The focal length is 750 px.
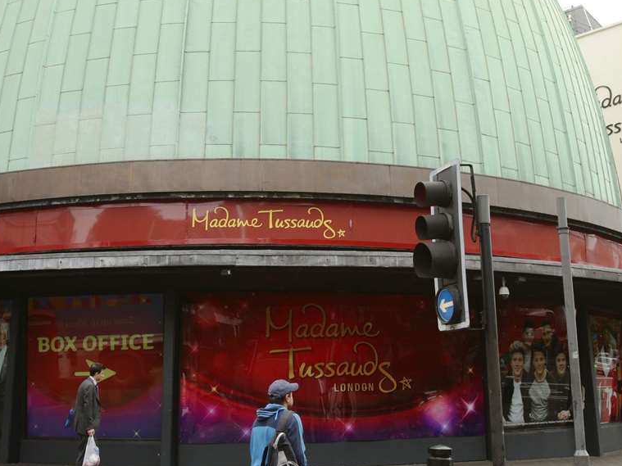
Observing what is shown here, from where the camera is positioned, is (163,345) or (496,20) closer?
(163,345)

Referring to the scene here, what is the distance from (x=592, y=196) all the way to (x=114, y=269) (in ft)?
38.8

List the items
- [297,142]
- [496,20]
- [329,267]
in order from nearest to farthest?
[329,267] < [297,142] < [496,20]

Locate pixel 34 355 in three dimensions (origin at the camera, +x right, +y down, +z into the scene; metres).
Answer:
(-5.35, 2.36, 14.52)

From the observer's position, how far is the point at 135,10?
1614cm

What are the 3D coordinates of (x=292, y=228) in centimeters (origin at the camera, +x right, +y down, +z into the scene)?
(-37, -9, 1453)

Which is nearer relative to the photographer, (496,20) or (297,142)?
(297,142)

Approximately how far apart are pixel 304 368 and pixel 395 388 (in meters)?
1.79

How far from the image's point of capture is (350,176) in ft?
49.0

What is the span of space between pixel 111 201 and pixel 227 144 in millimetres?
2522

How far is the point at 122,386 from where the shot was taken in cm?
1389

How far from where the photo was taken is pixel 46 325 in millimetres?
14563

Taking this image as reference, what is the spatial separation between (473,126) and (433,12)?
2.94 meters

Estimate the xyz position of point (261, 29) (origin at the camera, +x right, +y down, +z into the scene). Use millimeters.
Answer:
(-1054, -4361, 15909)

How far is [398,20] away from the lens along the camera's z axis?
1669 cm

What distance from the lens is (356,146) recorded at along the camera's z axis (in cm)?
1538

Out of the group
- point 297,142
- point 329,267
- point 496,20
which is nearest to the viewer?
point 329,267

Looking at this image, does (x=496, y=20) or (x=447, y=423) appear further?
(x=496, y=20)

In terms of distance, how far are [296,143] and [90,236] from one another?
14.6ft

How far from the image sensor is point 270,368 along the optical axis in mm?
13874

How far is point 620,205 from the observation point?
20420mm

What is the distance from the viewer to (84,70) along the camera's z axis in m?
15.7

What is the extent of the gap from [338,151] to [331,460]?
19.5 ft
